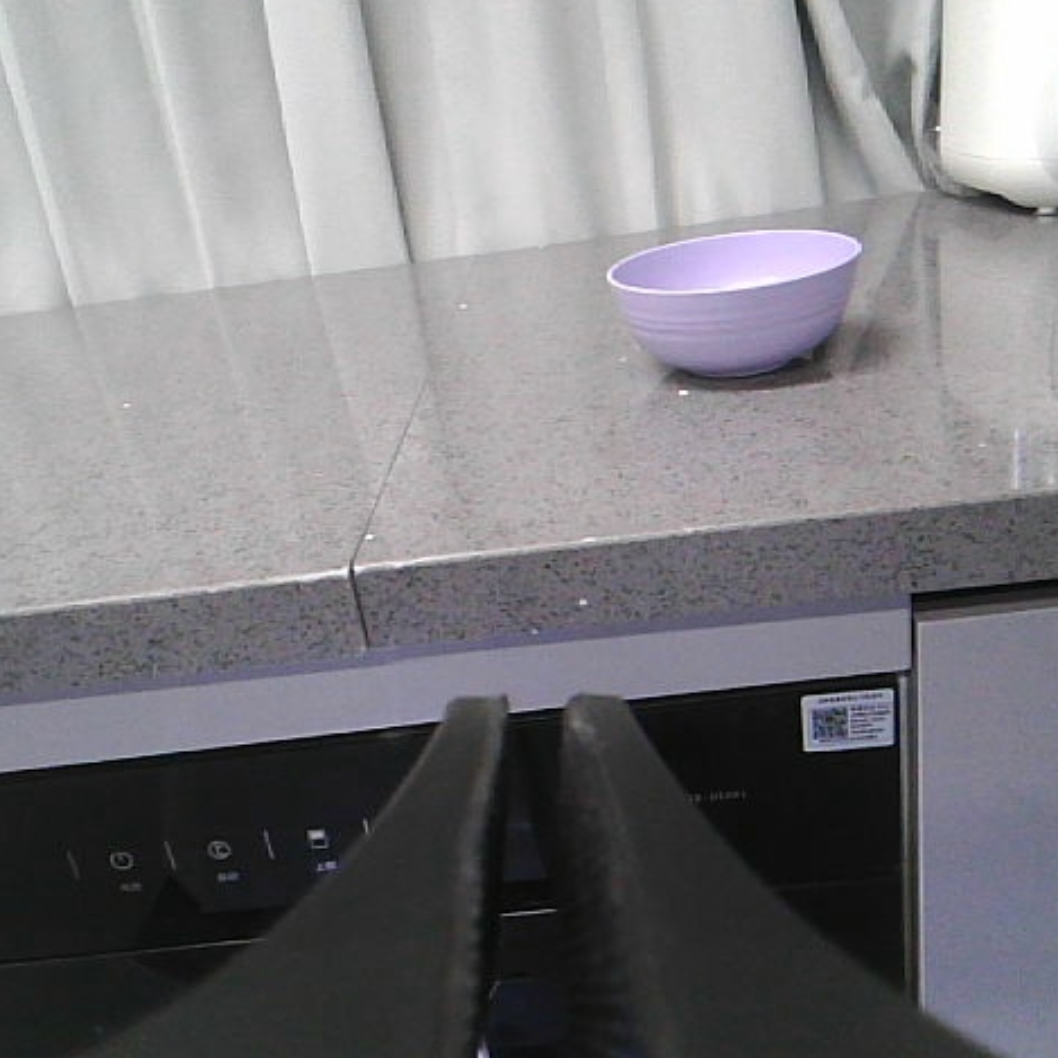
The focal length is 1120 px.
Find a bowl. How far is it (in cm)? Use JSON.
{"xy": [743, 303], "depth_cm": 54.4}
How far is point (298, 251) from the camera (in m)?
1.048
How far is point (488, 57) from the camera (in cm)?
98.3
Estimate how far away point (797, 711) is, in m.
0.494
